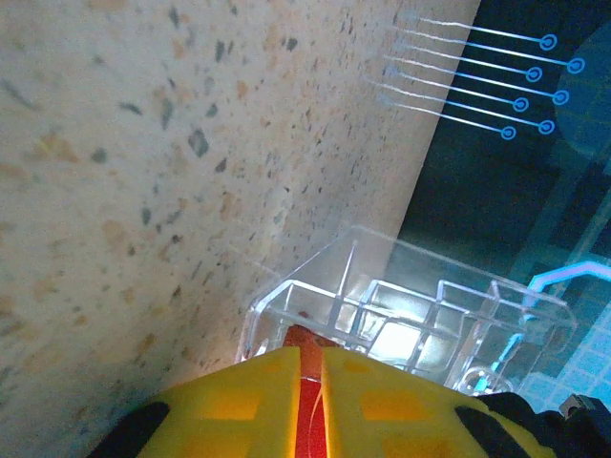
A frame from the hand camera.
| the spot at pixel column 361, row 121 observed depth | 0.130 m |
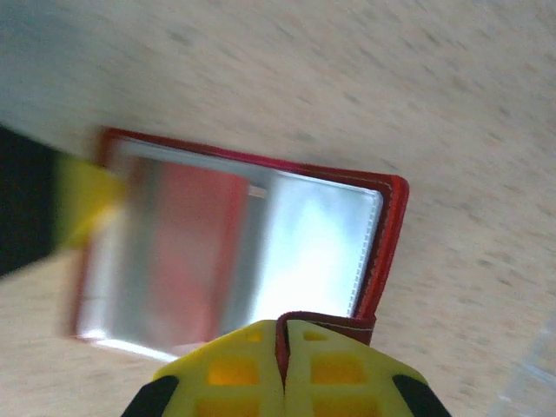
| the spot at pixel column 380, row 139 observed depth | 0.148 m |
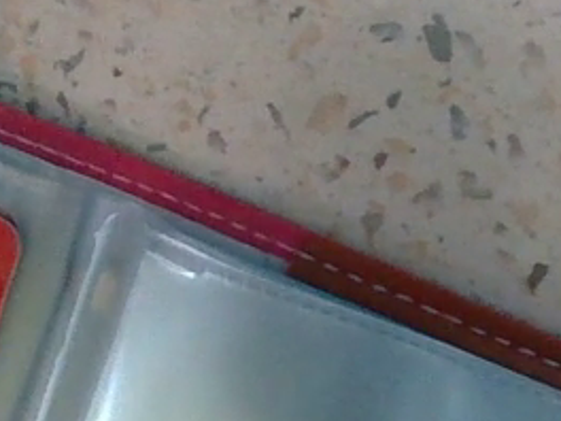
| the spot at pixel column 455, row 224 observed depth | 0.098 m |
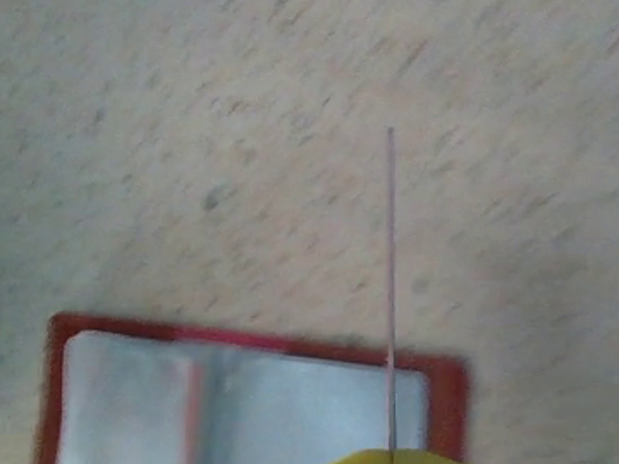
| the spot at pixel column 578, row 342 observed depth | 0.176 m |
